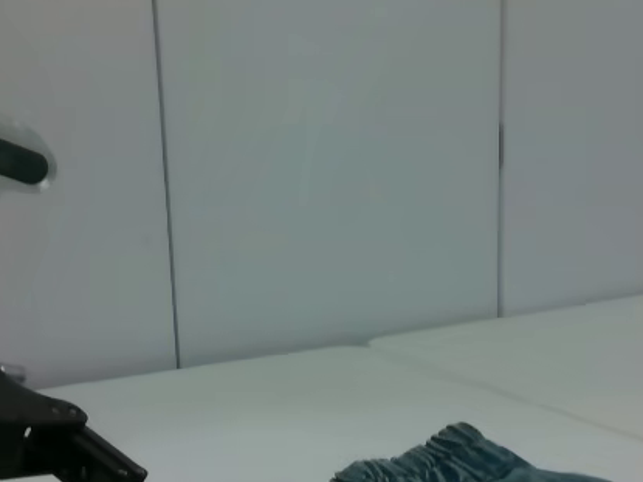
Operator: What distance is point (577, 132) from the camera at? Report lengths in cm. Just the number.
Robot: 107.7
Operator: Find the depth of point (496, 140). Report lengths in cm. Just the number.
Robot: 102.1
Operator: Tell me how far into the scene point (572, 95) sits, measured from the camera. Report lengths in cm. Just the number.
Robot: 106.5
Operator: Camera-to-point (341, 268) range? Report lengths in cm. Just the number.
Robot: 94.4
Operator: Give me the depth of point (42, 468). Report lengths in cm. Just the number.
Robot: 39.5
Operator: Find the distance between point (231, 174) and the camera. Report lengths in cm. Just the number.
Robot: 87.0
